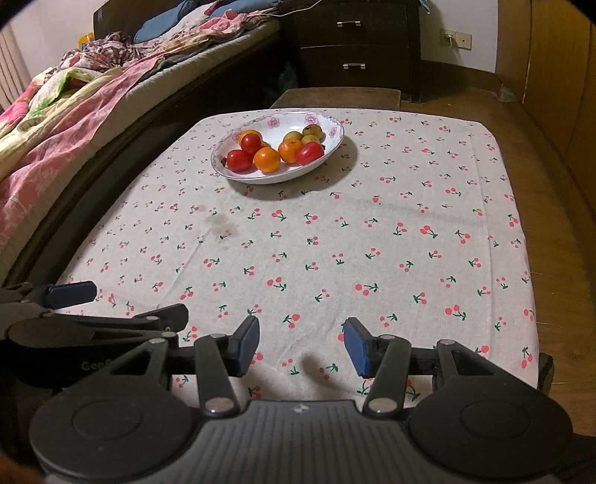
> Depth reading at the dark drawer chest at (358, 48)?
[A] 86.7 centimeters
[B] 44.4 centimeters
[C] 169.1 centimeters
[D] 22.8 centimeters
[A]
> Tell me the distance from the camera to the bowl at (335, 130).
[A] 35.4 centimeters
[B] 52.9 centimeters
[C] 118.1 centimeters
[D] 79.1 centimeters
[A]
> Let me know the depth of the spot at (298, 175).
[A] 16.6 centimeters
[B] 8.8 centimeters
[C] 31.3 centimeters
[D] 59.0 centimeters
[C]
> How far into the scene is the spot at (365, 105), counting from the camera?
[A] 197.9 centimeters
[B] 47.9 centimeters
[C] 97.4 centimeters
[B]
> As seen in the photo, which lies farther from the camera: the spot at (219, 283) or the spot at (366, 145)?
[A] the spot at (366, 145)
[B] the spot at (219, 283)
[A]
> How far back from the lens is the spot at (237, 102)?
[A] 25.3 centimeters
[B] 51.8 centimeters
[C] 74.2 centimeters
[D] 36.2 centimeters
[C]
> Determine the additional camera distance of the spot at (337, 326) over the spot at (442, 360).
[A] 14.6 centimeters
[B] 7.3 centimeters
[A]
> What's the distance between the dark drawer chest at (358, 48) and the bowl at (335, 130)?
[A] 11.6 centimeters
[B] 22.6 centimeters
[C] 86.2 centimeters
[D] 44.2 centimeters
[C]
